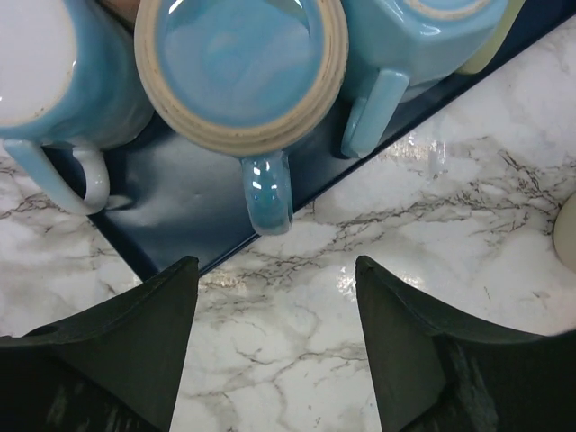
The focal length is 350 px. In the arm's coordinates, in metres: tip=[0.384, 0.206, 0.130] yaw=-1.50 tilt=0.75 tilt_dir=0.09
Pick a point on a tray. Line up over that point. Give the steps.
Tray: at (176, 206)
Going straight down, the gripper lands at: (285, 226)
Error right in the image ≈ -0.078 m
Error up in the image ≈ 0.017 m
Image right, in the arm's axes = (cos(yaw), sin(yaw)) = (cos(-1.50), sin(-1.50)) = (0.071, -0.997)
Image up, in the arm's axes = (-sin(yaw), cos(yaw)) = (0.997, 0.071)
Move = error right · image right + error up · image up = -0.078 · (0.071, -0.997) + 0.017 · (0.997, 0.071) = (0.011, 0.079) m
Target = tip + move = (0.384, 0.206) + (0.011, 0.079) = (0.395, 0.285) m
Distance to move = √(0.011² + 0.079²) = 0.080 m
Lined up before moving (within 0.02 m)? 0.080 ≥ 0.02, so no
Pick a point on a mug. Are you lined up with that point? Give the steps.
Mug: at (73, 94)
Going straight down, the gripper lands at: (285, 226)
Error right in the image ≈ -0.093 m
Error up in the image ≈ 0.077 m
Image right, in the arm's axes = (cos(yaw), sin(yaw)) = (cos(-1.50), sin(-1.50)) = (0.071, -0.997)
Image up, in the arm's axes = (-sin(yaw), cos(yaw)) = (0.997, 0.071)
Move = error right · image right + error up · image up = -0.093 · (0.071, -0.997) + 0.077 · (0.997, 0.071) = (0.070, 0.098) m
Target = tip + move = (0.384, 0.206) + (0.070, 0.098) = (0.454, 0.304) m
Distance to move = √(0.070² + 0.098²) = 0.120 m
Lined up (within 0.02 m)? 0.120 ≥ 0.02, so no
